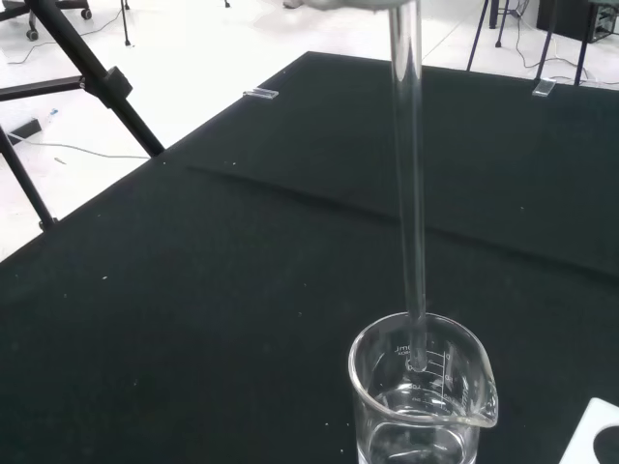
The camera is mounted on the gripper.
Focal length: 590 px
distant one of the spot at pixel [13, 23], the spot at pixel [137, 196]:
the spot at pixel [13, 23]
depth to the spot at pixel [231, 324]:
18 in
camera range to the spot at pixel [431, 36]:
109 in
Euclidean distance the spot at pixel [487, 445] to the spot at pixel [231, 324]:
8 in
